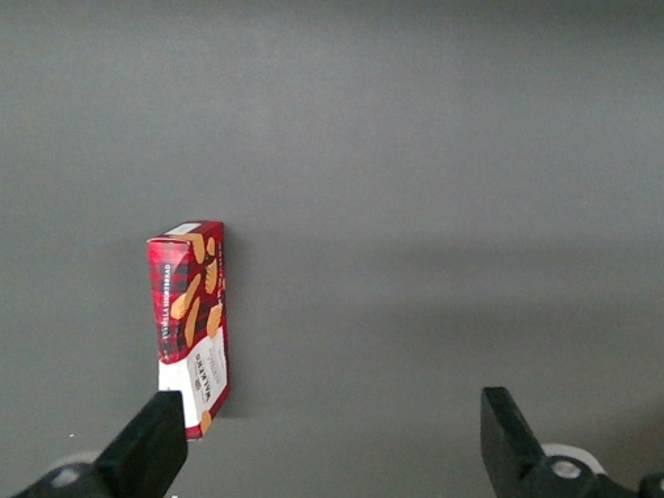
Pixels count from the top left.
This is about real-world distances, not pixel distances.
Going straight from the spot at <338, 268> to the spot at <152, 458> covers 43.0 cm.
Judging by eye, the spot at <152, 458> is 12.5 cm from the camera.
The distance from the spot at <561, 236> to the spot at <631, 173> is 9.9 cm.
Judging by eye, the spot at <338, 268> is 55.0 cm from the camera.
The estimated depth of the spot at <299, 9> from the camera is 50.0 cm.
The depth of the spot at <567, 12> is 48.7 cm.
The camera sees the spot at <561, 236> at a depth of 53.1 cm.
